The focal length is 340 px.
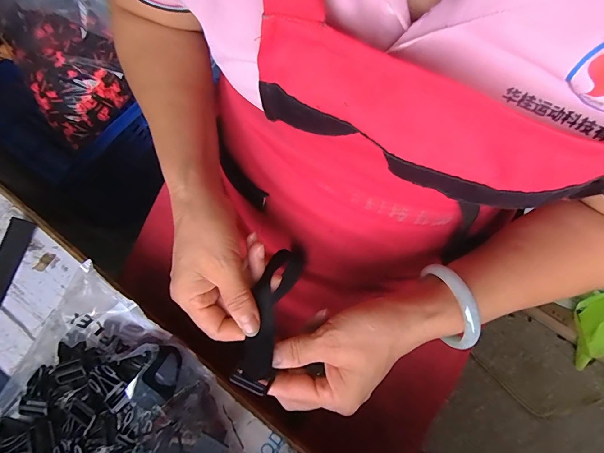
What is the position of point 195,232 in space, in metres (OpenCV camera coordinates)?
(-0.081, 0.005, 0.264)

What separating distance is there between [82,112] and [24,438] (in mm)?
484

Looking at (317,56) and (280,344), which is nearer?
(317,56)

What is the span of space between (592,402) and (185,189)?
4.362 ft

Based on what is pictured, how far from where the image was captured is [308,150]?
0.909 ft

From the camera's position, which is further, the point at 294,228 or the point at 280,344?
the point at 294,228

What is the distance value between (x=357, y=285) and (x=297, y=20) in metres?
0.27

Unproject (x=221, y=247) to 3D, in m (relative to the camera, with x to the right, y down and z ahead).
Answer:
(-0.061, 0.016, 0.265)

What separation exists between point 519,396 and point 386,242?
1029 millimetres

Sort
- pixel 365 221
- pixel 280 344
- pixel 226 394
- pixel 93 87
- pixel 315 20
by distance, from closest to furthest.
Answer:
pixel 315 20, pixel 280 344, pixel 365 221, pixel 226 394, pixel 93 87

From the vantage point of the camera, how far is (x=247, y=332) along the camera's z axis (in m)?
0.28

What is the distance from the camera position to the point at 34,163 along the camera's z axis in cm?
58.5

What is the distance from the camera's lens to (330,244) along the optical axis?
0.35 meters

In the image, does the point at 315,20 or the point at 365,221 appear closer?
the point at 315,20

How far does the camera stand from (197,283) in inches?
10.71

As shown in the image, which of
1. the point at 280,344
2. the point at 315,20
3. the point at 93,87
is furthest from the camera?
the point at 93,87

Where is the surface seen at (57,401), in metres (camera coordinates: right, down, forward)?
(-0.240, 0.171, 0.338)

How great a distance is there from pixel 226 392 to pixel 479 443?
3.198 ft

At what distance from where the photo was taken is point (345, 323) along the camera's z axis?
0.827ft

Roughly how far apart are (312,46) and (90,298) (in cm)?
32.7

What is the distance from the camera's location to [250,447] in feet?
1.10

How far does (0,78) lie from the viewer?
66.3 centimetres

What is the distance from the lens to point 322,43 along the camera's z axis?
18.4 cm
